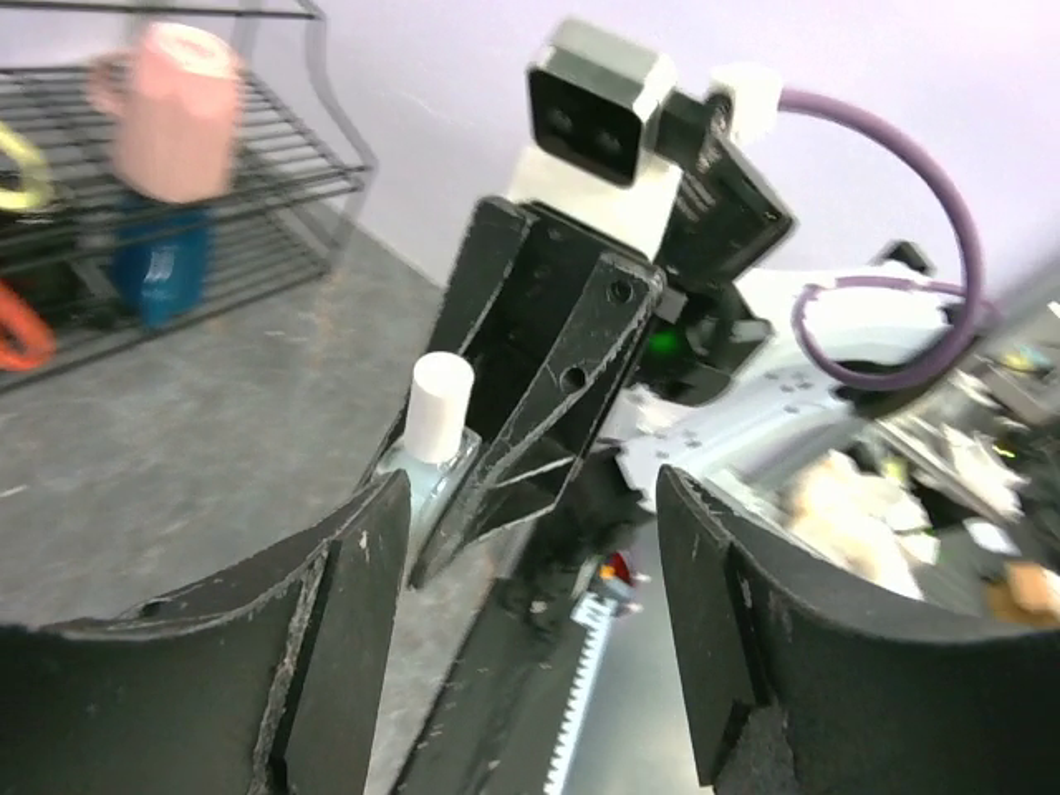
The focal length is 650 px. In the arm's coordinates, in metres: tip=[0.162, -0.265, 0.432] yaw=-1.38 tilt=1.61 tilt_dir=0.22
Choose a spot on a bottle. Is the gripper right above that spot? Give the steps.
Bottle: pixel (436, 434)
Where the gripper would land: below the picture
Error right in the picture ≈ -0.016 m
Error up in the picture ≈ 0.026 m
Picture right, in the arm's axes = (cos(yaw), sin(yaw)) = (cos(-1.38), sin(-1.38)) = (0.190, -0.982)
Picture up, in the arm's axes = (-sin(yaw), cos(yaw)) = (0.982, 0.190)
Move = error right × picture right + error up × picture up = -0.016 × (0.190, -0.982) + 0.026 × (0.982, 0.190) = (0.022, 0.021) m
Target = tip + move = (0.162, -0.265) + (0.022, 0.021) = (0.184, -0.244) m
Distance to move = √(0.022² + 0.021²) = 0.030 m
Lined up (within 0.02 m)? 0.030 ≥ 0.02, so no
